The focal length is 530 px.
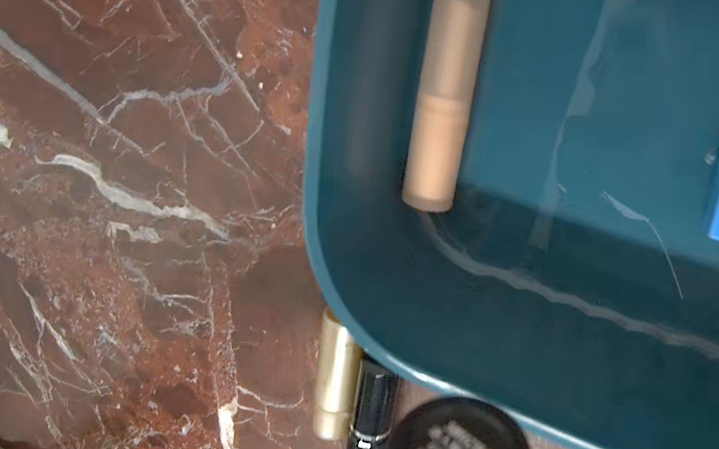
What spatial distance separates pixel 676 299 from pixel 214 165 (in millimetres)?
217

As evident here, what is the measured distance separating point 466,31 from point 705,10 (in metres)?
0.080

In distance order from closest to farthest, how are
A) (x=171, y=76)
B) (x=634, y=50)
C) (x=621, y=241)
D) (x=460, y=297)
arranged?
(x=634, y=50) < (x=621, y=241) < (x=460, y=297) < (x=171, y=76)

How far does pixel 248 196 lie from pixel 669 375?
0.201 m

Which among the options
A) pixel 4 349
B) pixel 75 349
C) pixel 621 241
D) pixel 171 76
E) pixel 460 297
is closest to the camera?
pixel 621 241

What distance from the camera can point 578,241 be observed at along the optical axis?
200 millimetres

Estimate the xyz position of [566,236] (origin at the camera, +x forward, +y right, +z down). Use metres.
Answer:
(0.201, 0.084, 0.004)

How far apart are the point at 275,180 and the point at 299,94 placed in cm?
4.1

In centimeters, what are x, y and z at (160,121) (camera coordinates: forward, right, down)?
(28.3, -9.3, -4.7)

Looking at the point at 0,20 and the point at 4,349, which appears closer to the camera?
the point at 0,20

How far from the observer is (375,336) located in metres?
0.184

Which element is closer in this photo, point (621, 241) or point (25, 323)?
point (621, 241)

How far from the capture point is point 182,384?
0.336 meters

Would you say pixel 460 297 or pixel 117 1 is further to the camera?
pixel 117 1

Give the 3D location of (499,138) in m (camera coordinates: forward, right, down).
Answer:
(0.204, 0.057, -0.032)

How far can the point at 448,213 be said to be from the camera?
22.2 cm

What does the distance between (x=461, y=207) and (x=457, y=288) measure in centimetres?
3.2

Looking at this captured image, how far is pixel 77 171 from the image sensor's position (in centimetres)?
32.1

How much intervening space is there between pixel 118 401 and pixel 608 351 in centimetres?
30.4

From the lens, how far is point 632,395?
0.174 meters

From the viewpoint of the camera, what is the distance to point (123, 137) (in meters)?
0.298

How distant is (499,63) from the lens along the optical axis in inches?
7.70

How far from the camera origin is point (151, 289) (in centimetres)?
32.3
